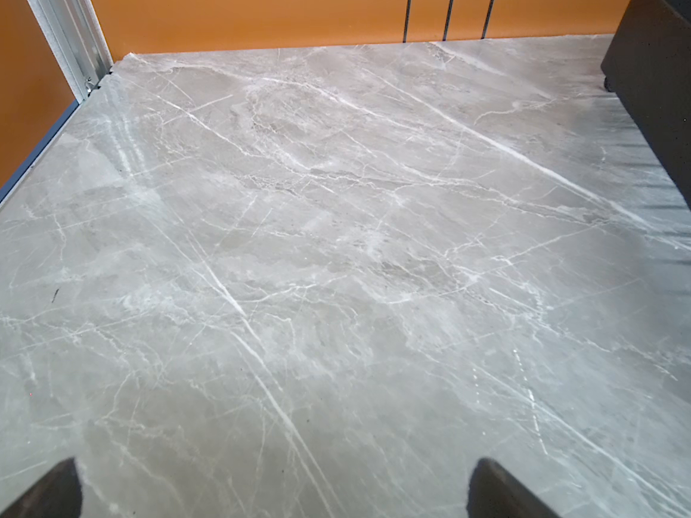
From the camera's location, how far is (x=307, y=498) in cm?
15.0

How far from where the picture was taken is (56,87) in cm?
37.2

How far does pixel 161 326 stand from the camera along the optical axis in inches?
7.52

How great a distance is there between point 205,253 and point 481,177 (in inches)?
6.82

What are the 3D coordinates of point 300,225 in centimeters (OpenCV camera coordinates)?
(-2.8, -1.9, 23.6)

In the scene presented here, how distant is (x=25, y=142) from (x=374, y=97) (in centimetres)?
32.0

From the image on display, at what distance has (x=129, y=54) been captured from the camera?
38.4 cm

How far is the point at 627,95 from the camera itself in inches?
10.67

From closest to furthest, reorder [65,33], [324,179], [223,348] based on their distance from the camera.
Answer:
[223,348], [324,179], [65,33]

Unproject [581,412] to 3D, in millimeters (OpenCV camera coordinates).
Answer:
(90, 56, 176)

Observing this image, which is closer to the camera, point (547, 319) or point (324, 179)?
point (547, 319)

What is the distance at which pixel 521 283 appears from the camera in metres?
0.214

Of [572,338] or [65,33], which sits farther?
[65,33]

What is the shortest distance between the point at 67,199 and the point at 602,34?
48.2cm

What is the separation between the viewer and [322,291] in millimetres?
208

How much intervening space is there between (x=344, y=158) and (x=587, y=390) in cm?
17.6

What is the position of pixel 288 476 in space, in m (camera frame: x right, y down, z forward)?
(-0.023, 0.079, 0.154)

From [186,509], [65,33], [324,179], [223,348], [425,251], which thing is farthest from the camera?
[65,33]

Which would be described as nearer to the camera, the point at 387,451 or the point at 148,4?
the point at 387,451

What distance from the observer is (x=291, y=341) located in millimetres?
189

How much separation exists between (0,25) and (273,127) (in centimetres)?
26.1

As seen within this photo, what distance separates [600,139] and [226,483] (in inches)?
11.39

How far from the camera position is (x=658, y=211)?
0.805ft
